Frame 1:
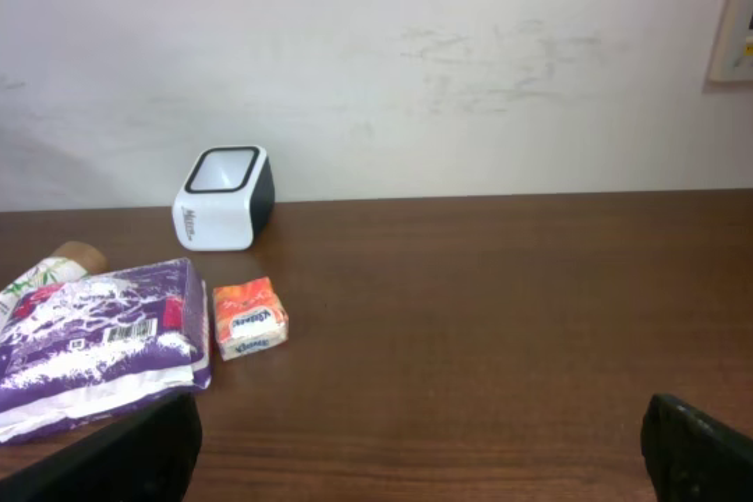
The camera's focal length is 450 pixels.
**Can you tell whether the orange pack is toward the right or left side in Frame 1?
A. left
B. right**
A

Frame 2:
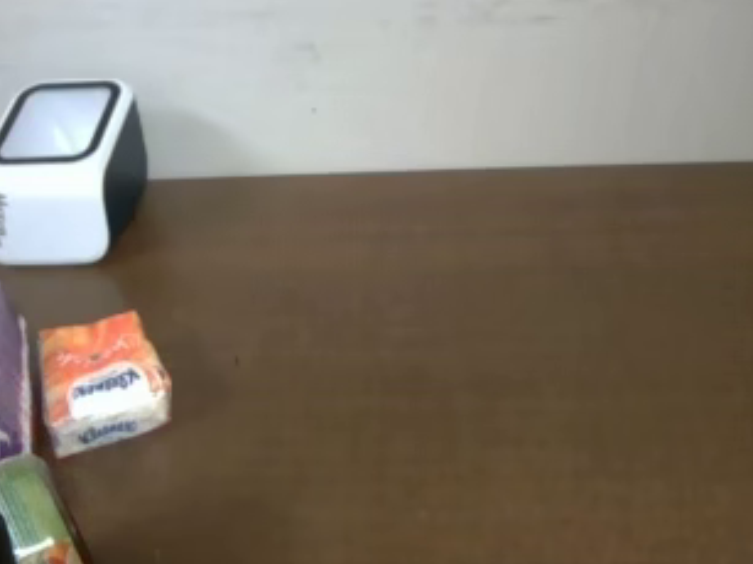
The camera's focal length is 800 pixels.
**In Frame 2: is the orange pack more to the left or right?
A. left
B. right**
A

